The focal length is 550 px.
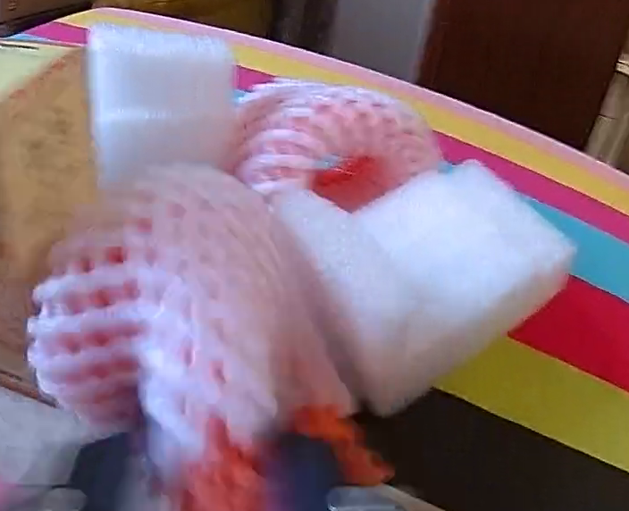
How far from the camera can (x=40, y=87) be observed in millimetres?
109

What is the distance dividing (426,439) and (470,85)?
63.1 cm

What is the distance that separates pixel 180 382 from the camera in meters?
0.095

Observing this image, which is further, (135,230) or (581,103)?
(581,103)

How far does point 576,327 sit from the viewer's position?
9.10 inches

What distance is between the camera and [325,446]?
9.8cm

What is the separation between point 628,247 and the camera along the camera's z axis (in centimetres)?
29.8

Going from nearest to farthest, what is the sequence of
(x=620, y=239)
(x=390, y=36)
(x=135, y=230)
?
(x=135, y=230) → (x=620, y=239) → (x=390, y=36)

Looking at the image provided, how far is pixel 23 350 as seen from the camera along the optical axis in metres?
0.132

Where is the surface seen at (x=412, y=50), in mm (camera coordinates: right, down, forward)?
(292, -570, 1464)

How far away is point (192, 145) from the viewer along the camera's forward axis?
0.185 metres

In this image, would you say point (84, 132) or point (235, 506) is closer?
point (235, 506)

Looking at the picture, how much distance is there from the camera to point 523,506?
157 millimetres

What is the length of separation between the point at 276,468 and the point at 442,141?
294 mm

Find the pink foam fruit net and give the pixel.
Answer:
(173,291)

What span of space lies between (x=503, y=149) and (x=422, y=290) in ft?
0.821

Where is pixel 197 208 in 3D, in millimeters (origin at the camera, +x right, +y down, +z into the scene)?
(-26, -10, 119)

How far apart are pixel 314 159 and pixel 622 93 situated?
162.9cm
